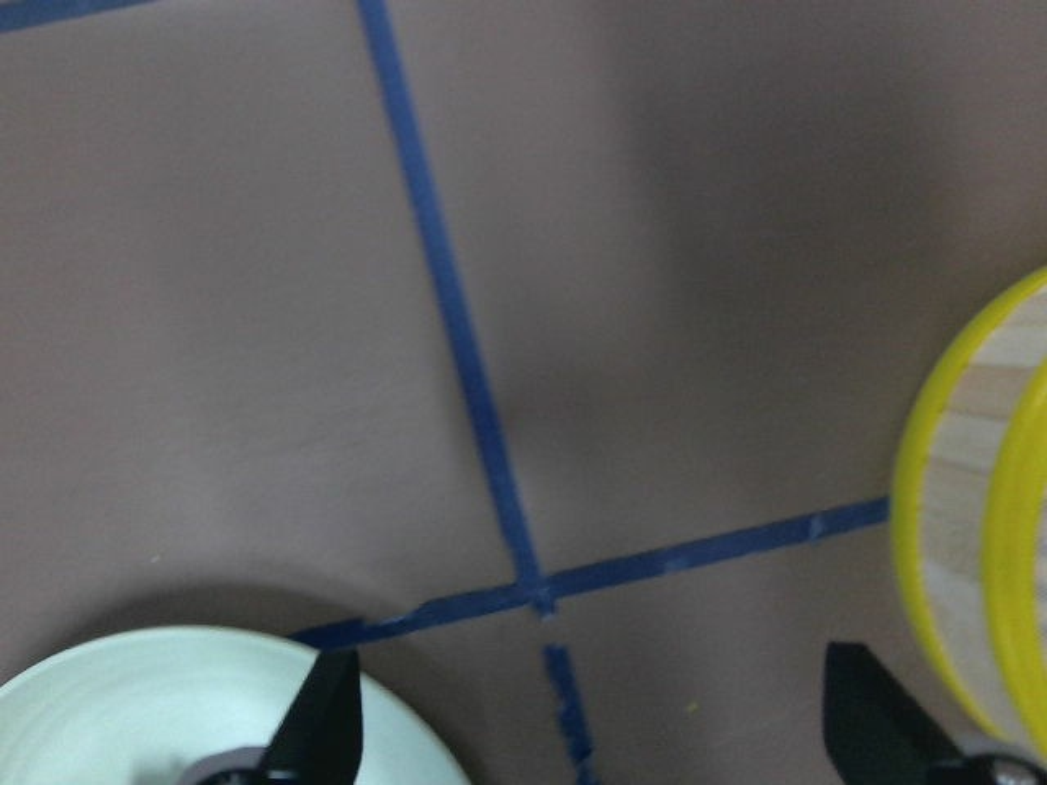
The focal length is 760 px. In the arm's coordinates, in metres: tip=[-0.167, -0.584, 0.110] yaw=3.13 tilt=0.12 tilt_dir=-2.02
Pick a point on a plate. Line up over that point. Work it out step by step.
Plate: pixel (128, 707)
Going straight down, the gripper lands at: (548, 550)
Error right in the image: about -0.150 m
Error up in the image: about -0.051 m
Image right, in the arm's axes = (cos(yaw), sin(yaw)) = (cos(3.13), sin(3.13)) = (-1.000, 0.012)
Image up, in the arm's axes = (-sin(yaw), cos(yaw)) = (-0.012, -1.000)
Move = error right * image right + error up * image up = -0.150 * (-1.000, 0.012) + (-0.051) * (-0.012, -1.000) = (0.151, 0.049) m
New position = tip + move = (-0.167, -0.584) + (0.151, 0.049) = (-0.016, -0.535) m
Distance to move = sqrt(0.151^2 + 0.049^2) = 0.159 m
Lined up to begin with (within 0.02 m)? 0.159 >= 0.02, so no
